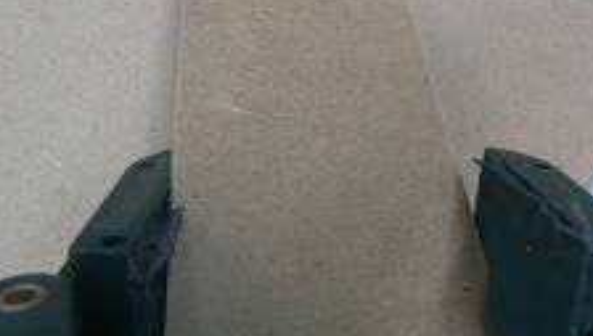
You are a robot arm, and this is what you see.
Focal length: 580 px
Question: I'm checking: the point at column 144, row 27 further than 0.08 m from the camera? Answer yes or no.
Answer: yes

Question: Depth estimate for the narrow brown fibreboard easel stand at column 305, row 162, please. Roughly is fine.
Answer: Around 0.10 m.

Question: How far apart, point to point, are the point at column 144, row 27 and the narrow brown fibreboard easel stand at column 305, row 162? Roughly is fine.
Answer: Just about 0.07 m.

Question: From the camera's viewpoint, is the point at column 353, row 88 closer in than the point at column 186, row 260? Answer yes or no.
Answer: no

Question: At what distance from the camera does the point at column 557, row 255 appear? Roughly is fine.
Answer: It's 0.08 m away.

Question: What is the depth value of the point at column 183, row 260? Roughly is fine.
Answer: 0.09 m or so.

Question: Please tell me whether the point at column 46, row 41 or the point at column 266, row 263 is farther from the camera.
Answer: The point at column 46, row 41, it's more distant.

